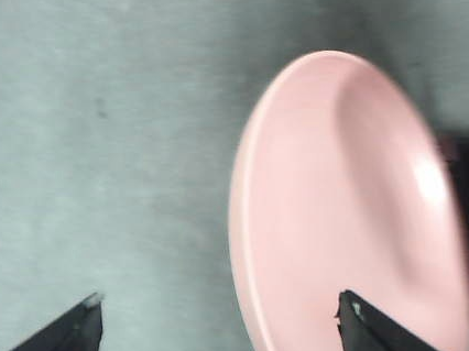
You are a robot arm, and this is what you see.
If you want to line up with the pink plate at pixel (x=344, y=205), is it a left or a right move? Right for the pink plate at pixel (x=344, y=205).
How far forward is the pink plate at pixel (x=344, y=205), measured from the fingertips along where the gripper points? Roughly 162 mm.
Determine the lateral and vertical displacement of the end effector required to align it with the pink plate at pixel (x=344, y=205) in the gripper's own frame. It's 69 mm to the right and 39 mm down.
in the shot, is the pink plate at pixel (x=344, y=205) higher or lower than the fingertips The pink plate at pixel (x=344, y=205) is higher in the shot.
